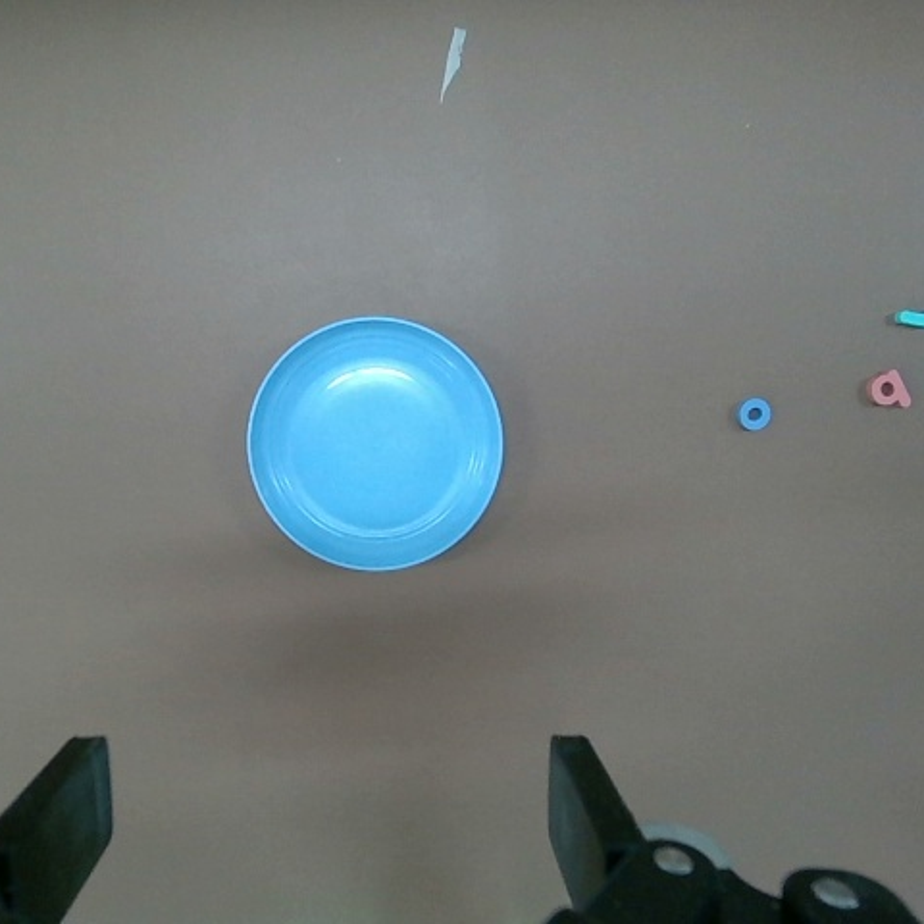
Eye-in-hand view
[request] Calculate the end-effector-frame translation, excluding approach, that aligns the gripper with the blue plate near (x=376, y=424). A rough figure will do. Say it as you would aloud.
[reply] one centimetre right, six centimetres up
[request] How far must the jaws travel forward to reach the level of the blue plate? A rough figure will do. Say it as you would aloud.
[reply] forty-three centimetres
